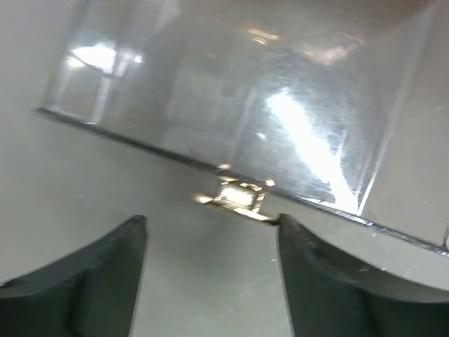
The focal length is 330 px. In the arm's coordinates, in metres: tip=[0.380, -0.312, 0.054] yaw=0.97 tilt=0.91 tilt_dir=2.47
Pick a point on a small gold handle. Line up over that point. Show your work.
Small gold handle: pixel (239, 195)
Going straight down, the gripper lands at: (206, 217)
Gap right in the picture ~ 0.012 m
Gap up in the picture ~ 0.013 m
Picture right, in the arm's axes = (cos(yaw), sin(yaw)) = (cos(0.97), sin(0.97)) = (0.565, 0.825)
Picture up, in the arm's axes = (-sin(yaw), cos(yaw)) = (-0.825, 0.565)
Move = gap right * picture right + gap up * picture up = 0.012 * (0.565, 0.825) + 0.013 * (-0.825, 0.565) = (-0.004, 0.017) m
New position = tip + move = (0.380, -0.312) + (-0.004, 0.017) = (0.376, -0.295) m
Length of the move = sqrt((-0.004)**2 + 0.017**2) = 0.017 m
Lined up to begin with (within 0.02 m)? 0.017 < 0.02, so yes
